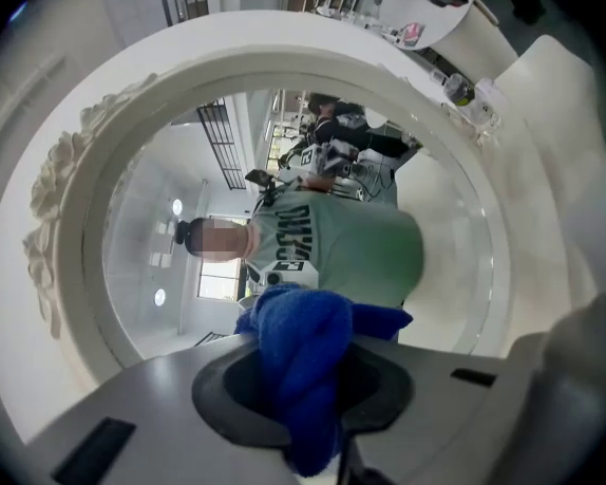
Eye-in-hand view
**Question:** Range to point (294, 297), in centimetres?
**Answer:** That's 8.8 cm.

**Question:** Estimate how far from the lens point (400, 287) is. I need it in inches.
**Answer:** 21.8 in or so.

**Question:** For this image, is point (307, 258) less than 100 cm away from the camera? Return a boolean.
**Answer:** true

